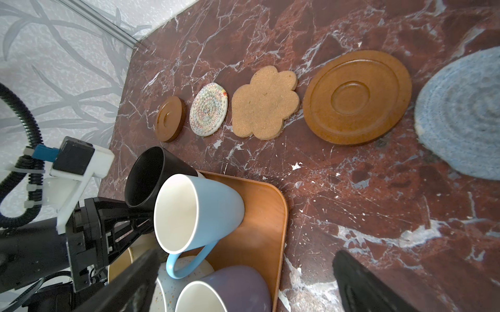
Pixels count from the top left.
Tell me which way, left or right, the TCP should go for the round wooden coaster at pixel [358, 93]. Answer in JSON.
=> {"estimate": "right"}
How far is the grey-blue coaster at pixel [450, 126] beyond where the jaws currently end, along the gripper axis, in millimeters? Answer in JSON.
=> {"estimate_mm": 93}
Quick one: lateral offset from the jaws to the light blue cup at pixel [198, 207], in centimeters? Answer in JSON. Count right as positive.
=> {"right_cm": -4.4}
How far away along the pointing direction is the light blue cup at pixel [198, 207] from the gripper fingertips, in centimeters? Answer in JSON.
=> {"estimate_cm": 8.0}
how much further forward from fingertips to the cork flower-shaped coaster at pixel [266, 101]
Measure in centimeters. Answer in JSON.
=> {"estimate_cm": 22.7}
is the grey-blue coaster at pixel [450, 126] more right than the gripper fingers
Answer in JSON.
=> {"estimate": true}
